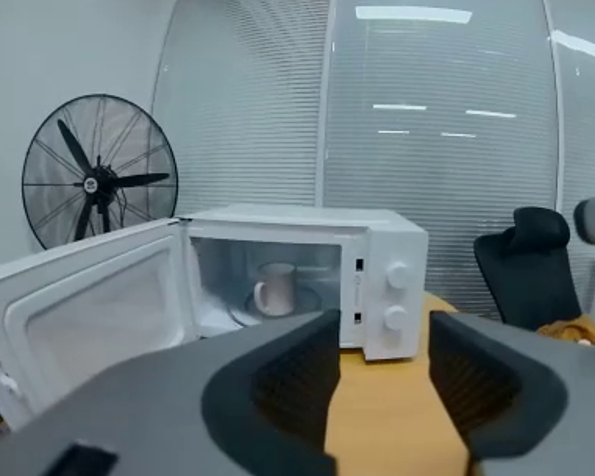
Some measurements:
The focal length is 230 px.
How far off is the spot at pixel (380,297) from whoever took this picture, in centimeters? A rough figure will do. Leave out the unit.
36

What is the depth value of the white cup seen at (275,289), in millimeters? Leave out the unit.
478

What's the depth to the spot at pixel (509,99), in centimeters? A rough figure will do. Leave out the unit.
60

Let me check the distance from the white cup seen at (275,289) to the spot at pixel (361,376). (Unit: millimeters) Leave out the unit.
223

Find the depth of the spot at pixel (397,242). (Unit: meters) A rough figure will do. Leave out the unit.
0.34

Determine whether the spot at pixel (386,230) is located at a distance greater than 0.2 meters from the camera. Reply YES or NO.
YES

